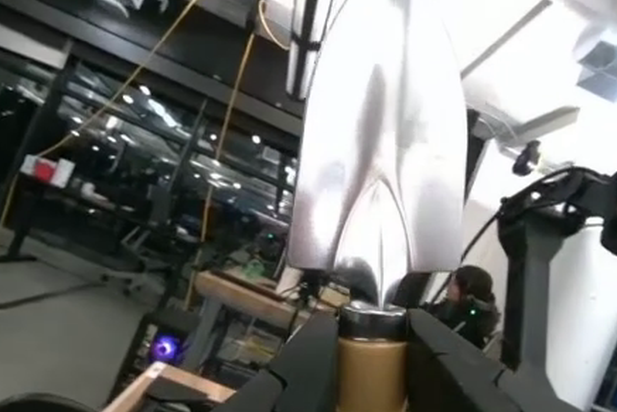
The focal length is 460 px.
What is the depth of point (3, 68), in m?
3.682
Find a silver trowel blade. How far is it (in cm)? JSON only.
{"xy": [375, 231], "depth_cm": 10.2}
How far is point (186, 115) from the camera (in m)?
3.911
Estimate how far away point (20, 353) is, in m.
2.338
